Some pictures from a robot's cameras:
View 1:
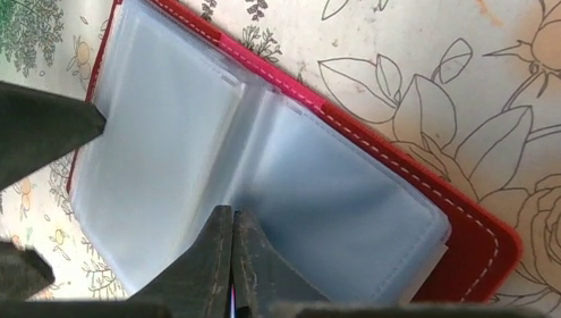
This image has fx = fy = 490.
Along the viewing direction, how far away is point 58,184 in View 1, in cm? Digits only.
23.4
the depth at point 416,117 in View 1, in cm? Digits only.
11.9
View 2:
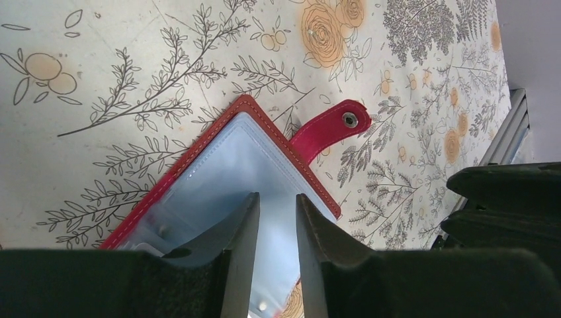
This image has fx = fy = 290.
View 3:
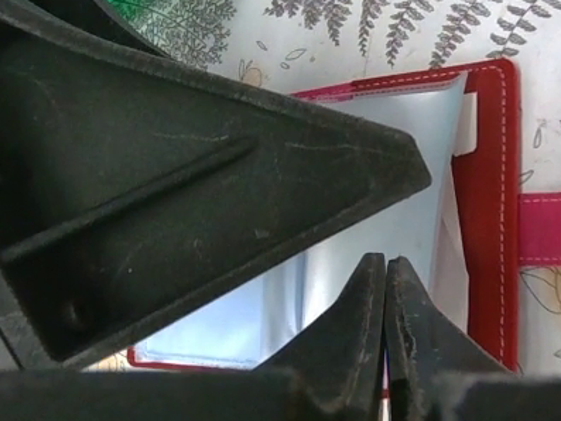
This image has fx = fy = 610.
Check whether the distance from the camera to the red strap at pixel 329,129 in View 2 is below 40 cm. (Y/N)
Y
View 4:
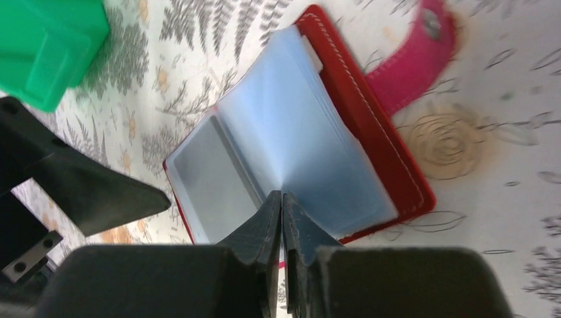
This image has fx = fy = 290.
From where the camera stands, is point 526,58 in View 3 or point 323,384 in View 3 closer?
point 323,384 in View 3
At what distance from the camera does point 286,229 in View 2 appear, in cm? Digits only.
16.7
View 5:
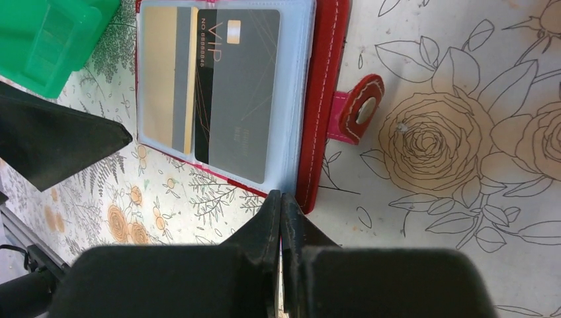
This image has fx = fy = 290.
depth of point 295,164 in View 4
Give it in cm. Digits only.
14.1
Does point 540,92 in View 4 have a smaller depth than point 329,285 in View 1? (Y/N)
Y
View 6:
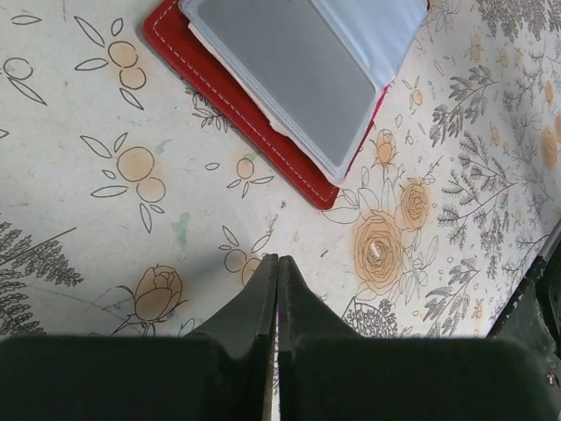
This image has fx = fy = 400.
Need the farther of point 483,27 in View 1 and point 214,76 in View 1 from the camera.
point 214,76 in View 1
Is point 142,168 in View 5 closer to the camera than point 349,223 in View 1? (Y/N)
N
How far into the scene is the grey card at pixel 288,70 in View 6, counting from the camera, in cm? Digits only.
16.3
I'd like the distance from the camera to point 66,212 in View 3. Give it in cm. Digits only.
12.5
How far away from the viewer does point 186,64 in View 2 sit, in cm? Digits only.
13.5
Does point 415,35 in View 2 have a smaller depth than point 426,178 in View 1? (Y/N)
N
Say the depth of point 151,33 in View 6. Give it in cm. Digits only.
13.3
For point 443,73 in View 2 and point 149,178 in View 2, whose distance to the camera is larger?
point 443,73 in View 2
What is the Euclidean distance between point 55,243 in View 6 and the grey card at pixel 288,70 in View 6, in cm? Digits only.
10.7
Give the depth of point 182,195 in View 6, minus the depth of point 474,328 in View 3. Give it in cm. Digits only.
-3.2
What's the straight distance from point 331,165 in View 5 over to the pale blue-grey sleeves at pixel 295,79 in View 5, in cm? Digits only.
4.4
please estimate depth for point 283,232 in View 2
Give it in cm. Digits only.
16.6
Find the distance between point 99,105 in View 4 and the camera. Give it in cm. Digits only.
27.9
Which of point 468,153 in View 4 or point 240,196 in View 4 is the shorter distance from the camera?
point 468,153 in View 4
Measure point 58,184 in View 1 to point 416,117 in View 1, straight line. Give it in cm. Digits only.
18.4
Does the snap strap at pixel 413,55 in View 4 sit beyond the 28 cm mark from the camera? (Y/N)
N
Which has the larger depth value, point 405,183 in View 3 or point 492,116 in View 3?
point 492,116 in View 3
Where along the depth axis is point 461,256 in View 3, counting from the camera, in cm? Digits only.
17.9
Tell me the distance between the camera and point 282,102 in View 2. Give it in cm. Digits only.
17.1
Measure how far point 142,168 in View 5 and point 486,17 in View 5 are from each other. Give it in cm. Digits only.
24.0
